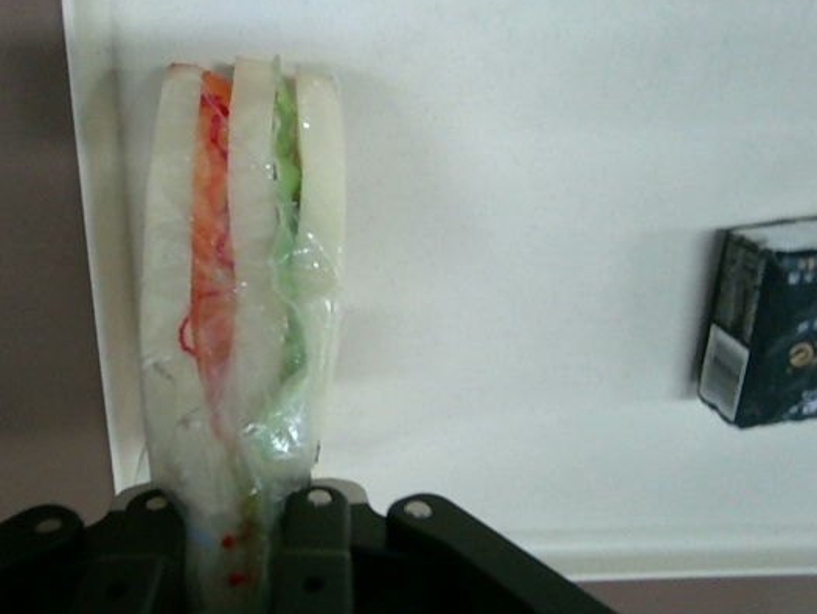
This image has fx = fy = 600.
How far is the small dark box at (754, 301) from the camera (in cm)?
22.6
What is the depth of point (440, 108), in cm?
20.3
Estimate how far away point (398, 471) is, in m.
0.258
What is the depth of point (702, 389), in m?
0.243
